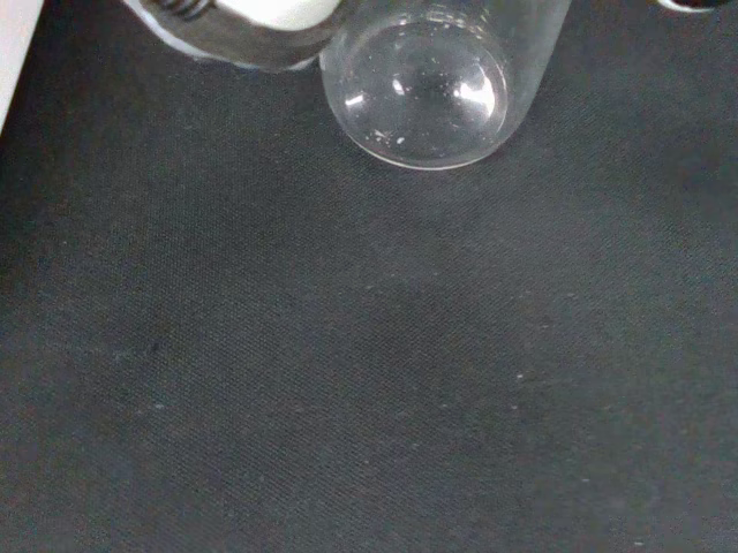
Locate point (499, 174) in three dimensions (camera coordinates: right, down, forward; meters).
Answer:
(0.032, -0.026, 0.174)

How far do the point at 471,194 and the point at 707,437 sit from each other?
7.5 cm

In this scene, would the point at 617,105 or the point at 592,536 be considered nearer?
the point at 592,536

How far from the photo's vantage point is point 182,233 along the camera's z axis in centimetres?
16.5

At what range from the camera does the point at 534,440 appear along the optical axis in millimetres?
150

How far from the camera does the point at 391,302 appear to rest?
160 millimetres

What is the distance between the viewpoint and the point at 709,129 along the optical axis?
0.596 ft

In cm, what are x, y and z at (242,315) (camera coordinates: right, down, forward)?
(-2.9, 0.8, 15.8)

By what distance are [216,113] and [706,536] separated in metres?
0.146

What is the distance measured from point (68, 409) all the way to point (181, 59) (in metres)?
0.093

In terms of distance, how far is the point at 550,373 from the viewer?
156 mm

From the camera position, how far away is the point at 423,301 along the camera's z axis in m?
0.161

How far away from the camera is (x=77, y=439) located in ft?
0.480

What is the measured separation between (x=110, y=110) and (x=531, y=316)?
0.115m

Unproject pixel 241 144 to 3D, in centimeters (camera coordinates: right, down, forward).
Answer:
(-3.2, -3.3, 17.5)

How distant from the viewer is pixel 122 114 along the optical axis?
6.95 inches

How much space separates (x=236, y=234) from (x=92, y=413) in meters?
0.050

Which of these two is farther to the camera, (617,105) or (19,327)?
(617,105)

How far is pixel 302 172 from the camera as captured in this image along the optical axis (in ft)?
0.565

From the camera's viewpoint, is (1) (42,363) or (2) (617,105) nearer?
(1) (42,363)

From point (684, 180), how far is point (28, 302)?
0.157 metres
